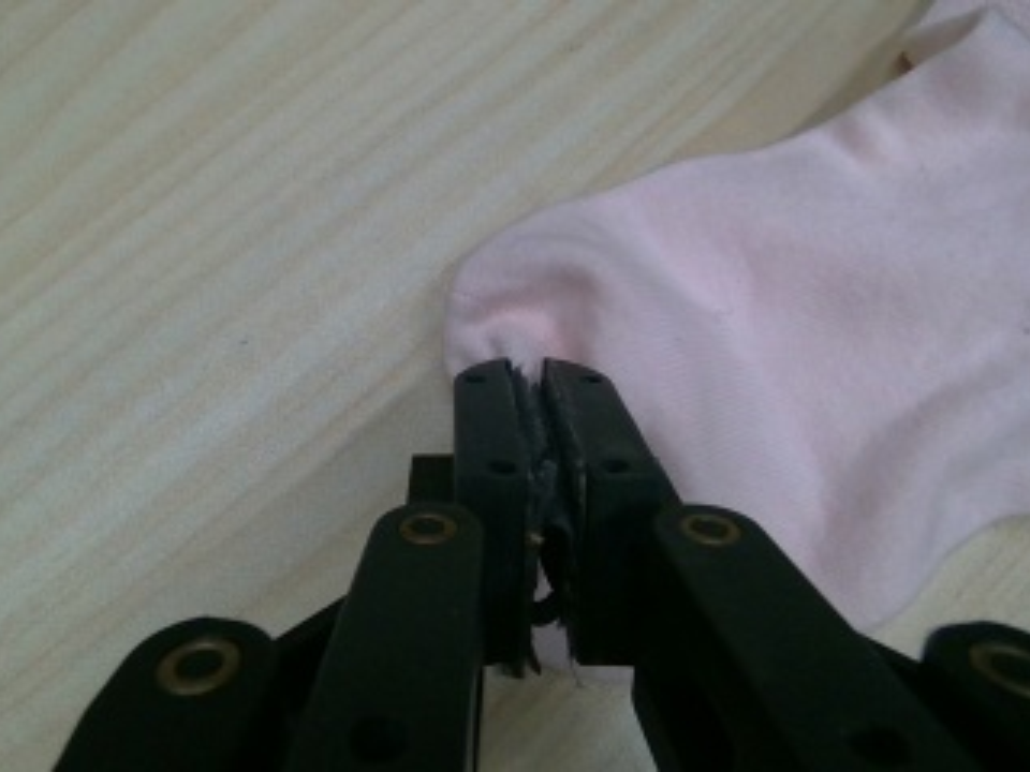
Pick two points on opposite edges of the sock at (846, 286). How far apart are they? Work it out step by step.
Physical span ≈ 6.8 cm
Endpoints: (773, 148), (975, 529)
Span in the image = sqrt((975 - 773)^2 + (529 - 148)^2) = 431 px
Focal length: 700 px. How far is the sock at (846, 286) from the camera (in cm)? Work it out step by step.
Distance from the camera = focal length * physical span / span in the image = 700 * 6.8 / 431 = 11.0 cm
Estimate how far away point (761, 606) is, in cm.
6.1
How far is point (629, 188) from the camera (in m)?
0.121
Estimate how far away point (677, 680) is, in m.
0.068
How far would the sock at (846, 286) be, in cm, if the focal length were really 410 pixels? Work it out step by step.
Distance from the camera = focal length * physical span / span in the image = 410 * 6.8 / 431 = 6.5 cm
